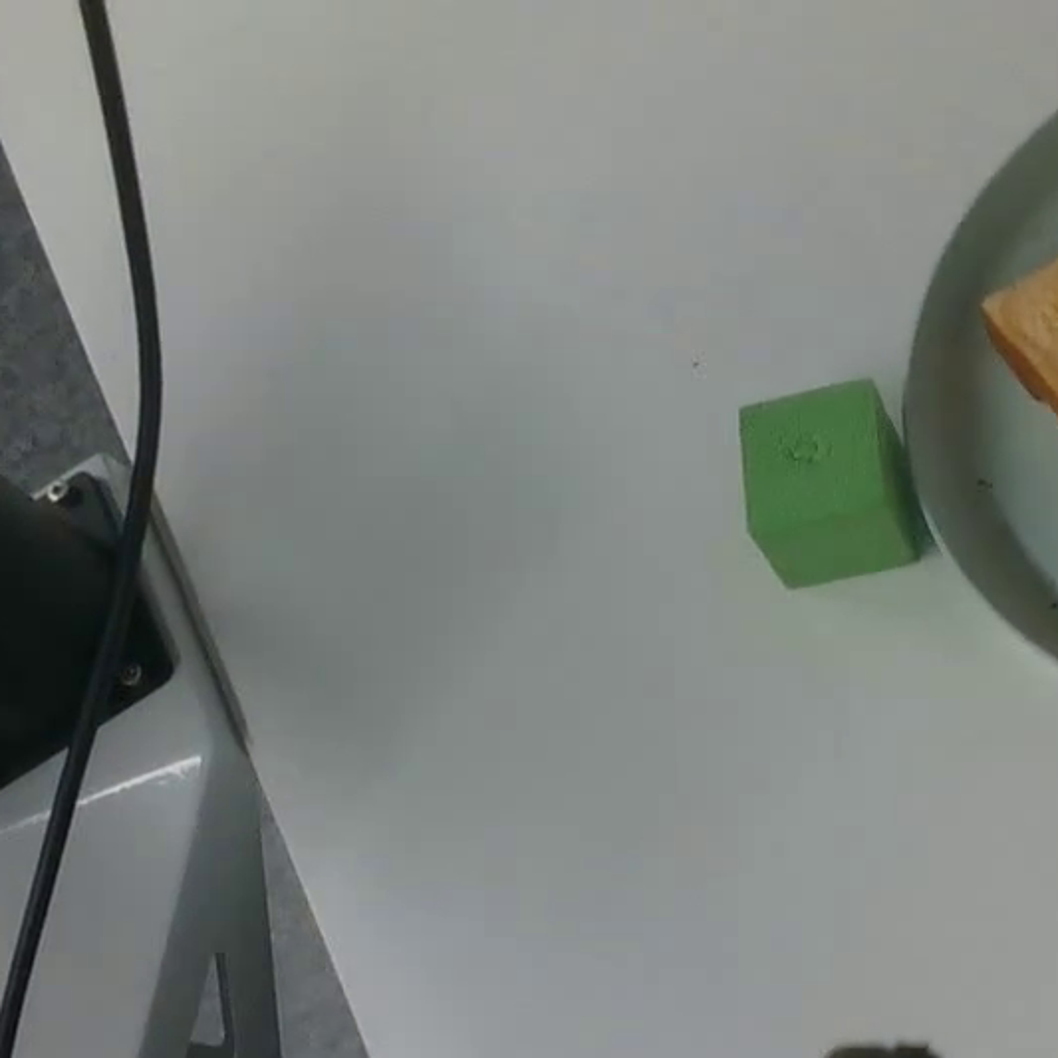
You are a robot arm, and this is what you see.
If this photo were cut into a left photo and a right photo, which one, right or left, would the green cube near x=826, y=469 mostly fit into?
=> Right
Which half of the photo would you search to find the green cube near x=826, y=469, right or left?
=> Right
